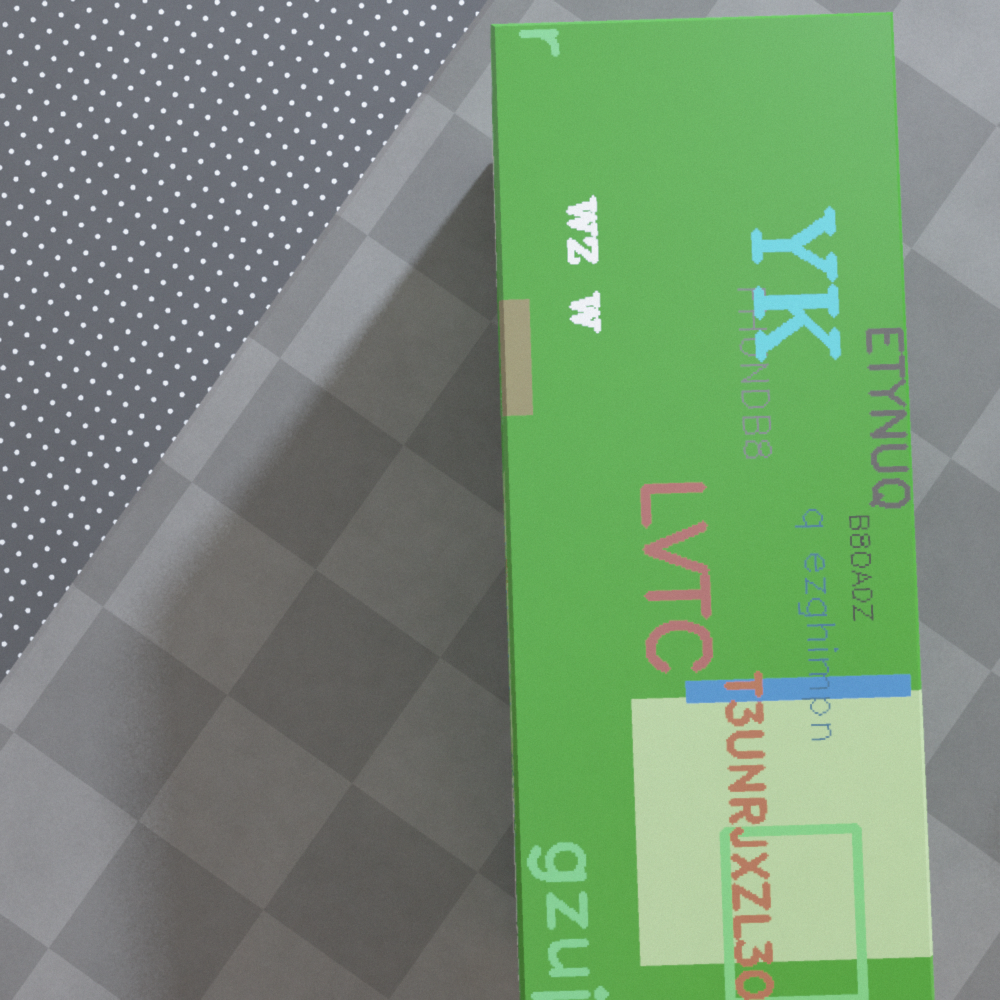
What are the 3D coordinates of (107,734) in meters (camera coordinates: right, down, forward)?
(-0.093, 0.056, 0.256)

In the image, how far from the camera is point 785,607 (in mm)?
188

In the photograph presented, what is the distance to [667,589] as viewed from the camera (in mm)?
188

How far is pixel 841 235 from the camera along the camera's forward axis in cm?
19.0

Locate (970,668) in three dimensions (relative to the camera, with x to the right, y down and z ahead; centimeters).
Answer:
(11.2, 4.0, 25.7)

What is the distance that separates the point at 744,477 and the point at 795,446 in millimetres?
10

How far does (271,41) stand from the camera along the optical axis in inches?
34.85

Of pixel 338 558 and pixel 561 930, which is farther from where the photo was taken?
pixel 338 558

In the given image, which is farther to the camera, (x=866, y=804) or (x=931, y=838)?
(x=931, y=838)

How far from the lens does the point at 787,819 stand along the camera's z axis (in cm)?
18.6

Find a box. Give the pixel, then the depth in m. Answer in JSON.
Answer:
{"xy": [709, 511], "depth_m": 0.188}

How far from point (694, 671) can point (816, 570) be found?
28mm

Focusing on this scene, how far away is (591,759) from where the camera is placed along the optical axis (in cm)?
18.7

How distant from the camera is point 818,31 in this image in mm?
191

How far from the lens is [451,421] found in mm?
258

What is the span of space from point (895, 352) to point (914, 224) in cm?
8.7

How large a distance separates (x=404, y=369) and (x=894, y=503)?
12.0cm
